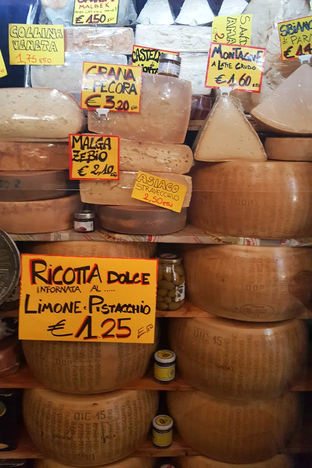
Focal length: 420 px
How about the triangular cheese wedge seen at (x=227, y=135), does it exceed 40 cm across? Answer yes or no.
No.
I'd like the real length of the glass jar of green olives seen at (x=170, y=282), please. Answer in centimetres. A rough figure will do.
Approx. 18 cm.
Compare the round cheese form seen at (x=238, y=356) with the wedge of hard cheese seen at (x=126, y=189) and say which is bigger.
The round cheese form.
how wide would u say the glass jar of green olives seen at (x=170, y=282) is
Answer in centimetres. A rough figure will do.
Approx. 9 cm.
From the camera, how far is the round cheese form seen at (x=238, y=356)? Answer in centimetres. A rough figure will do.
Approx. 127 cm.
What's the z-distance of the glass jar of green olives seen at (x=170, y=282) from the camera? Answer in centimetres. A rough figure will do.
Approx. 132 cm.
